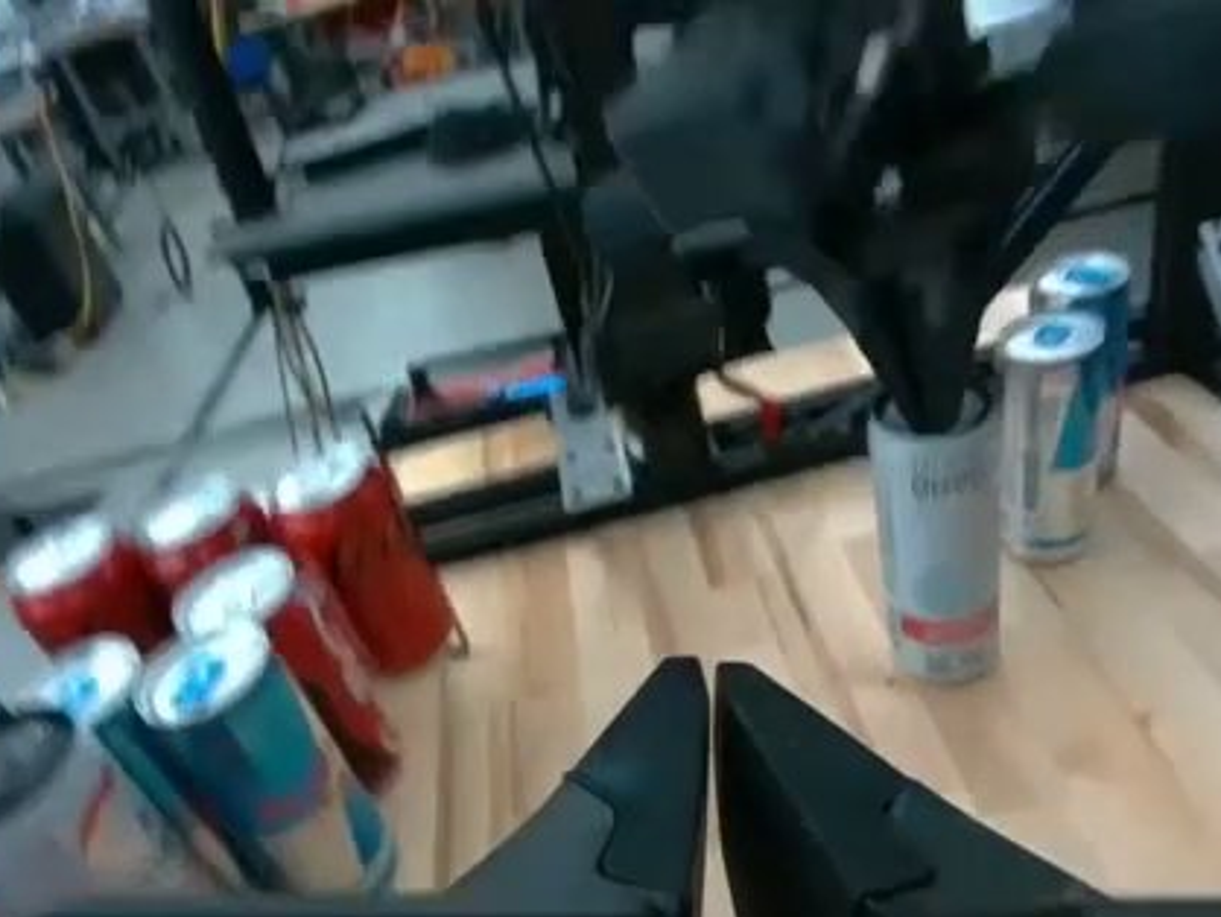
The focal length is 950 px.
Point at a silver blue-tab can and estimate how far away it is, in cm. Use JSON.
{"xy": [1058, 384], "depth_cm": 47.8}
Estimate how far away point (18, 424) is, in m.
3.40
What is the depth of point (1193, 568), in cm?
52.0
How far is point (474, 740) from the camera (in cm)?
54.2
